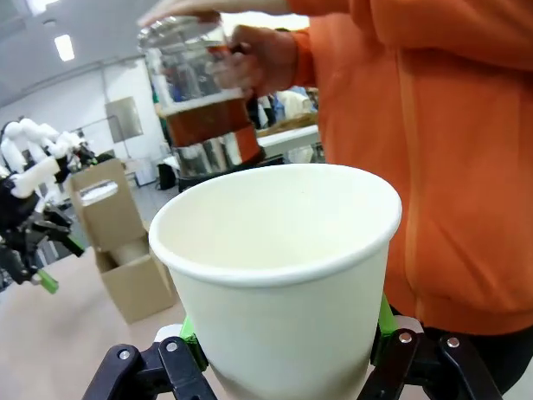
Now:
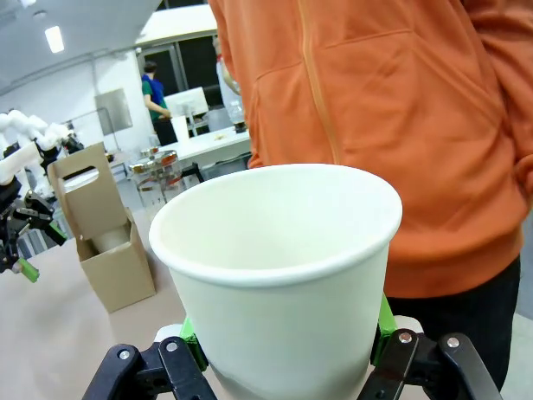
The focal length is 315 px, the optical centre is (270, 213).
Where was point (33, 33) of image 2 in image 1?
[42, 41]
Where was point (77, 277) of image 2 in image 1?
[96, 288]
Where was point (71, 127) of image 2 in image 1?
[81, 135]
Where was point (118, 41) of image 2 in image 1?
[127, 49]
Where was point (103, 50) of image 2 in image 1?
[113, 58]
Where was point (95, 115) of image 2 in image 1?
[105, 123]
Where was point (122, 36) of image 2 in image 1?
[130, 44]
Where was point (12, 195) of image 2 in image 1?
[31, 208]
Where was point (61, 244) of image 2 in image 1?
[78, 255]
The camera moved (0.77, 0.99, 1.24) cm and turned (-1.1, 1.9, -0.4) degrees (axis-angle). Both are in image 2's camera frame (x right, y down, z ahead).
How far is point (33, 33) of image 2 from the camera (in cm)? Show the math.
Same point in image 1: (42, 41)
Lens distortion: too large to triangulate
Estimated depth ≈ 251.5 cm
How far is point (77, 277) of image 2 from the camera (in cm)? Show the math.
Same point in image 1: (96, 288)
Lens distortion: too large to triangulate
Estimated depth ≈ 52.3 cm
